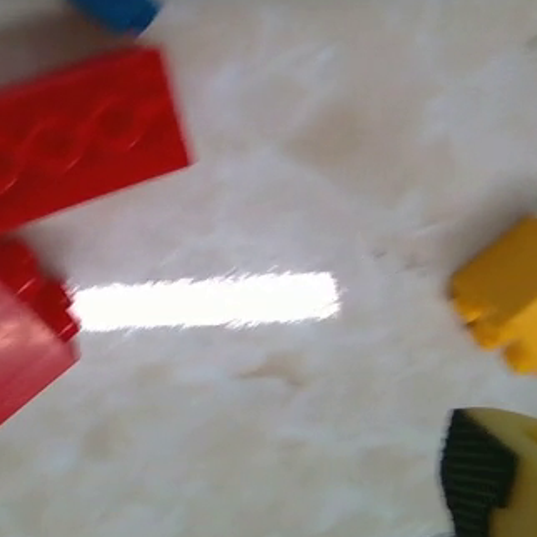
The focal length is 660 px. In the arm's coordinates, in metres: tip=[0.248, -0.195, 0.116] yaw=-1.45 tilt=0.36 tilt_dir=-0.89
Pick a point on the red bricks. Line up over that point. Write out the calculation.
Red bricks: pixel (47, 140)
Going straight down, the gripper lands at: (72, 225)
Offset right in the image ≈ -0.009 m
Offset up in the image ≈ 0.028 m
Image right, in the arm's axes = (cos(yaw), sin(yaw)) = (cos(-1.45), sin(-1.45)) = (0.121, -0.993)
Image up, in the arm's axes = (-sin(yaw), cos(yaw)) = (0.993, 0.121)
Move = offset right · image right + offset up · image up = -0.009 · (0.121, -0.993) + 0.028 · (0.993, 0.121) = (0.027, 0.012) m
Target = tip + move = (0.248, -0.195) + (0.027, 0.012) = (0.275, -0.183) m
Length of the move = √(0.027² + 0.012²) = 0.030 m
Lined up before moving (within 0.02 m)? 0.030 ≥ 0.02, so no
